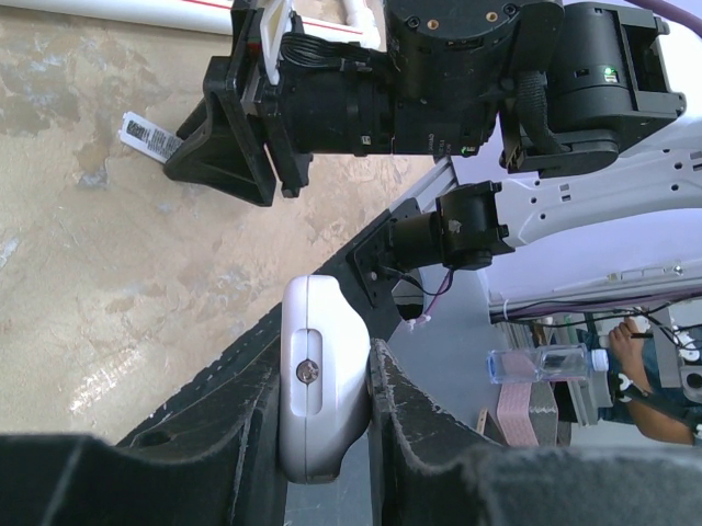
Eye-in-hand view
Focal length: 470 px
The distance from the camera to the spot at pixel (339, 230) exceeds that to the remote control at (325, 384) by 38.9 centimetres.
The depth of the spot at pixel (417, 82) is 20.7 centimetres.
distance from the remote control at (325, 384) to the spot at pixel (49, 137) is roughly 24.9 centimetres
For the spot at pixel (318, 381) versus the spot at pixel (49, 137), the deeper object is the spot at pixel (49, 137).
The spot at pixel (14, 324) lies at roughly 23.6 centimetres from the camera.
